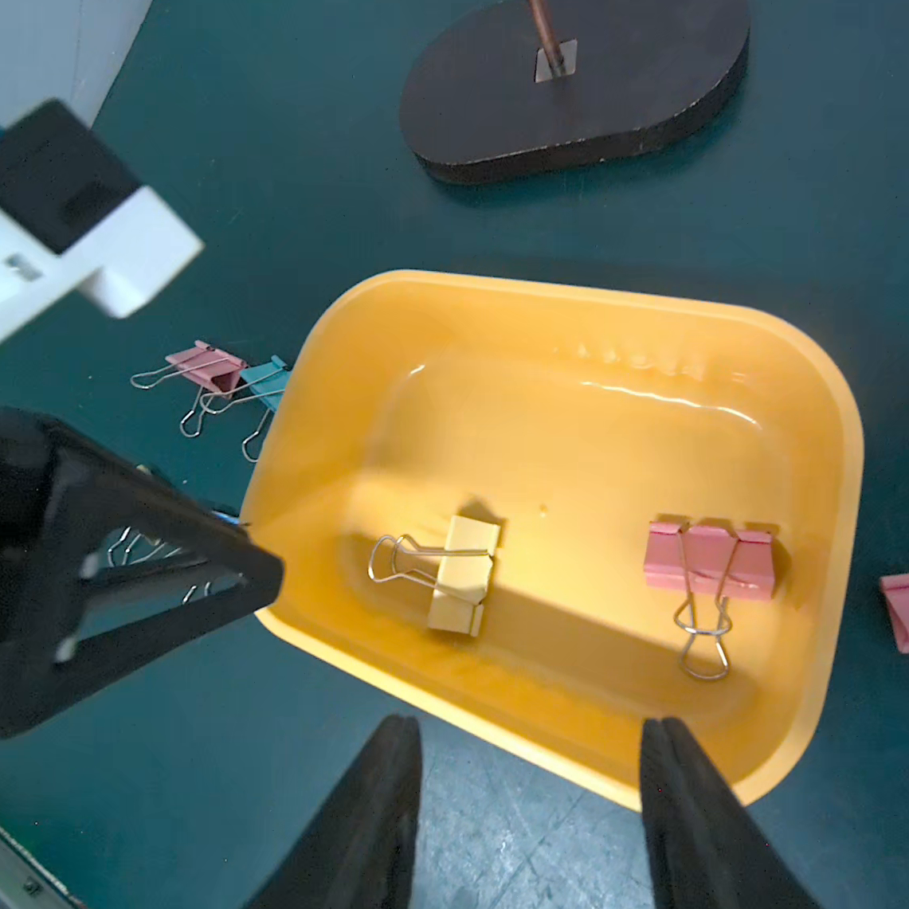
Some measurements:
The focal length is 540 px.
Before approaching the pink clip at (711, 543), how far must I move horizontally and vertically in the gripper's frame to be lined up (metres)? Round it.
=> 0.09 metres right, then 0.05 metres down
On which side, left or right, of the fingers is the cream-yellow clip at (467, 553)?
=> left
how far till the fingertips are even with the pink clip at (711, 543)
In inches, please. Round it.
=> 5 inches
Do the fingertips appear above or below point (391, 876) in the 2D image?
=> above
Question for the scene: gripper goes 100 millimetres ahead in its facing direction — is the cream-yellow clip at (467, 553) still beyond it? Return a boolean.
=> true
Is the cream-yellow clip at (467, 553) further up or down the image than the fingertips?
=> up
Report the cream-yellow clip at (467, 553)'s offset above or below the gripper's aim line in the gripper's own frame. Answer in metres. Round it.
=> 0.08 metres down
